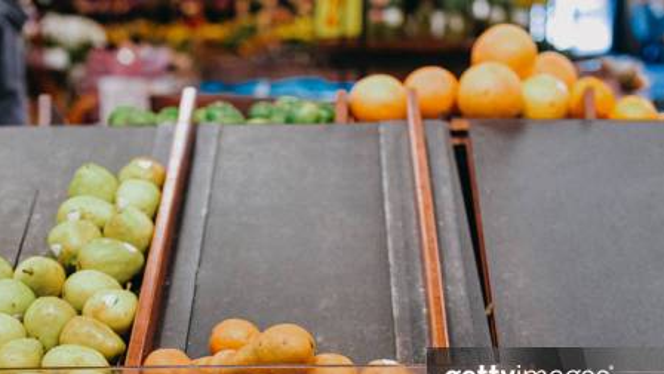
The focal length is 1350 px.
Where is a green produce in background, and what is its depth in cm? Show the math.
Position in the image: (111, 258)
Endpoints: (79, 253), (143, 264)
Span in pixels = sqrt((143 - 79)^2 + (264 - 253)^2) = 65 px
Actual span ≈ 8.5 cm
Distance from the camera = focal length * actual span / span in pixels = 1350 * 8.5 / 65 = 176.5 cm
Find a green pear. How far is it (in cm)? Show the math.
Position in the image: (74, 358)
Endpoints: (43, 356), (108, 362)
Span in pixels = sqrt((108 - 43)^2 + (362 - 356)^2) = 65 px
Actual span ≈ 7.6 cm
Distance from the camera = focal length * actual span / span in pixels = 1350 * 7.6 / 65 = 157.8 cm
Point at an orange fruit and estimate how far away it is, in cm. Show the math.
Position in the image: (489, 91)
Endpoints: (458, 89), (520, 94)
Span in pixels = sqrt((520 - 458)^2 + (94 - 89)^2) = 62 px
Actual span ≈ 9.7 cm
Distance from the camera = focal length * actual span / span in pixels = 1350 * 9.7 / 62 = 211.2 cm
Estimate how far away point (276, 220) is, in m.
1.921
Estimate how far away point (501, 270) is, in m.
1.791
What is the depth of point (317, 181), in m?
1.995
